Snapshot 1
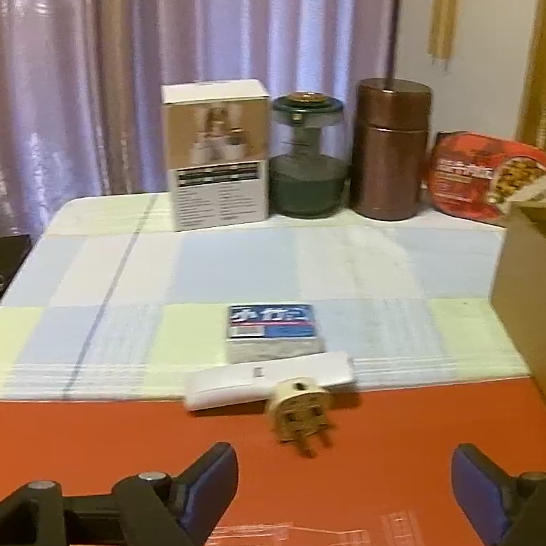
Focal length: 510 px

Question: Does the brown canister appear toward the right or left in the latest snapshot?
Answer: right

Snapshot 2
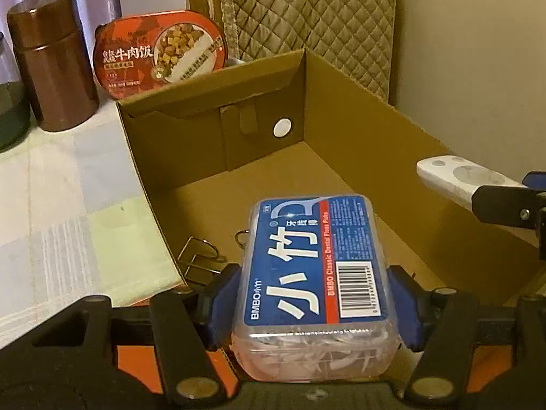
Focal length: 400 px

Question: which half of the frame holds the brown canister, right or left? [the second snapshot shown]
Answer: left

